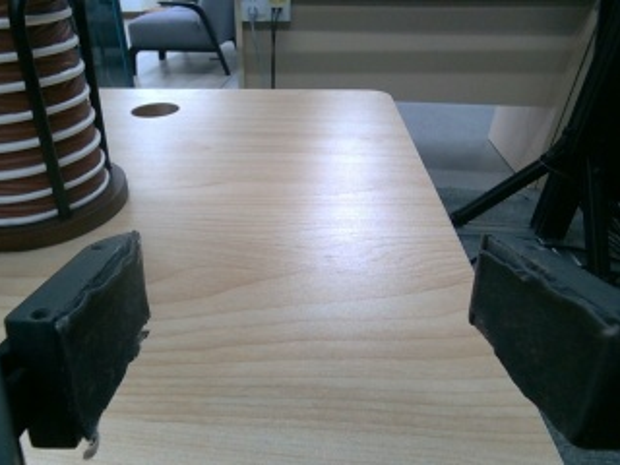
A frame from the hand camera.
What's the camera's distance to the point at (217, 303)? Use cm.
19 centimetres

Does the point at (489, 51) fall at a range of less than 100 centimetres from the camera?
no

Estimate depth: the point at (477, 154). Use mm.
2121 millimetres

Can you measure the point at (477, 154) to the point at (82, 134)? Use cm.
214 centimetres

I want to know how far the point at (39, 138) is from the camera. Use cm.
20 centimetres

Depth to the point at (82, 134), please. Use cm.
22 centimetres

